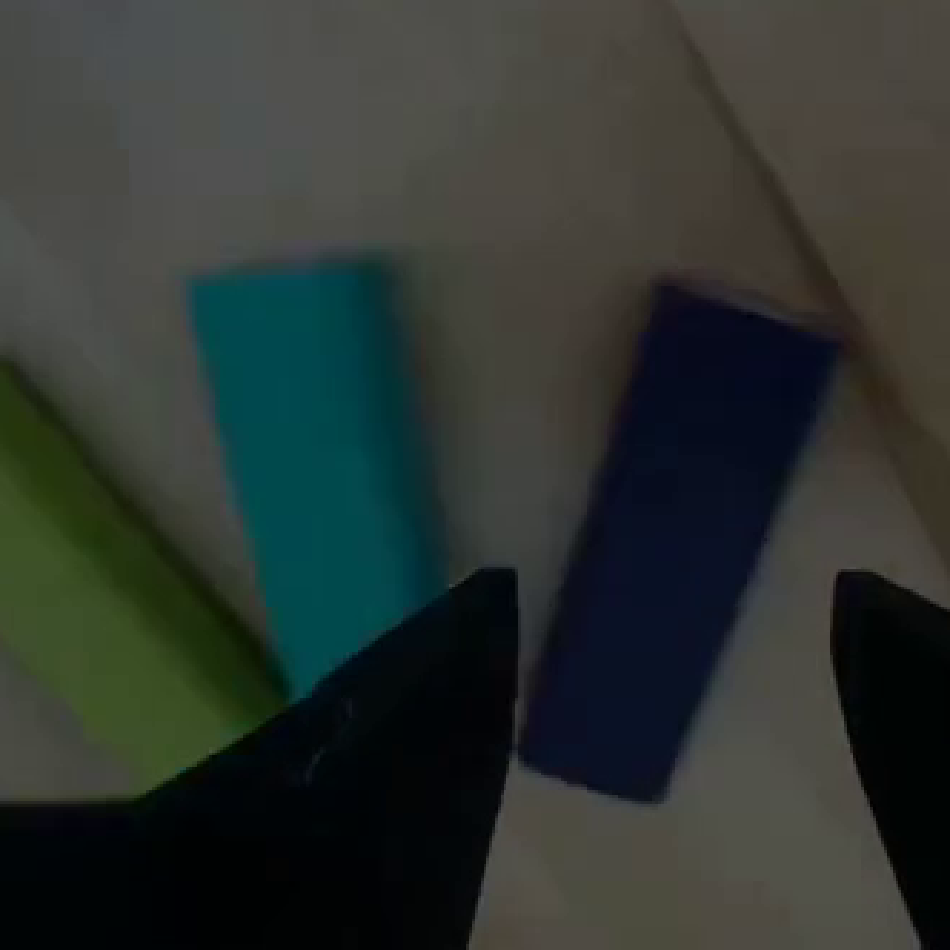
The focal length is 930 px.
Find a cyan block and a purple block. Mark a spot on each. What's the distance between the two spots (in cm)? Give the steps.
Cyan block: pixel (316, 464), depth ≈ 12.6 cm
Purple block: pixel (671, 527), depth ≈ 12.3 cm
Offset in the image plane ≈ 4.9 cm
Depth offset = 12.6 − 12.3 = 0.3 cm
Distance = √(offset in the image plane² + depth offset²) = √(4.9² + 0.3²) = 4.9 cm
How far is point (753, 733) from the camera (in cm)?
14.9
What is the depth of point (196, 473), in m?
0.144
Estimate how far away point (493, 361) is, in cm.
13.3
